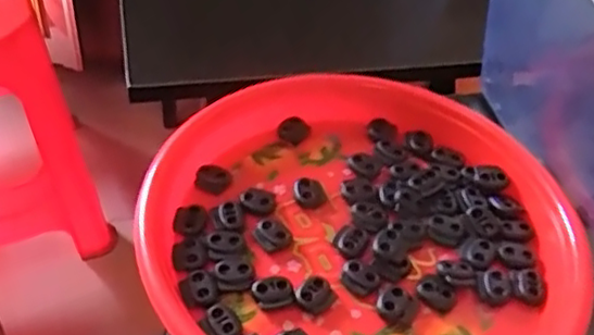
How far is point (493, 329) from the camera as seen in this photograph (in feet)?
1.230

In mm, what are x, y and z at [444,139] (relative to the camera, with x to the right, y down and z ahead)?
(99, -19, 472)

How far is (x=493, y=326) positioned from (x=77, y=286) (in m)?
0.965

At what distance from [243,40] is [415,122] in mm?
431

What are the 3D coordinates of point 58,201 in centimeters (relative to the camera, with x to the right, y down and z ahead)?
(-41.1, 5.9, 118.2)

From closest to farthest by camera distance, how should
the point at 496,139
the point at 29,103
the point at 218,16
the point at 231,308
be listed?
1. the point at 231,308
2. the point at 496,139
3. the point at 218,16
4. the point at 29,103

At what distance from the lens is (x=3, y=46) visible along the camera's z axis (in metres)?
1.003

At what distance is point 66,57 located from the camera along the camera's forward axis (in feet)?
5.025

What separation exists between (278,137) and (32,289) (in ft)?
2.824

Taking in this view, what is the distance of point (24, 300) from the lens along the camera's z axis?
1.159 meters

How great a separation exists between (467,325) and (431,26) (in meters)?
0.383

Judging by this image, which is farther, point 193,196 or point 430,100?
point 430,100

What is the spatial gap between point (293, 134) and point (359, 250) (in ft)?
0.337

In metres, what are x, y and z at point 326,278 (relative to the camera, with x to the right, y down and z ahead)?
(0.016, 0.061, 0.382)

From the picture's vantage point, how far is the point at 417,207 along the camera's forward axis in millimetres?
421

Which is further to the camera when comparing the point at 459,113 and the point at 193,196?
the point at 459,113

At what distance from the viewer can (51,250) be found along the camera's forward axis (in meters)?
1.201

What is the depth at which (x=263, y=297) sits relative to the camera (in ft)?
1.198

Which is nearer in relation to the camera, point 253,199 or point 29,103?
point 253,199

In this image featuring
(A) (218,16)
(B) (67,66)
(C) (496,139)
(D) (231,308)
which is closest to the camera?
(D) (231,308)

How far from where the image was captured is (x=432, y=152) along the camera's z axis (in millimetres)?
459

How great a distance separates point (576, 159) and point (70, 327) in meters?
0.939

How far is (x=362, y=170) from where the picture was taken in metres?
0.442
